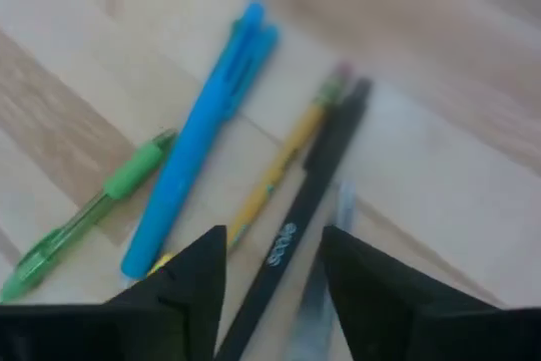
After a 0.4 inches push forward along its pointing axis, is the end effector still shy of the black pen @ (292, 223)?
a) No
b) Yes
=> b
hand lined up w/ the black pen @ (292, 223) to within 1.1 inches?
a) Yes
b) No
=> a
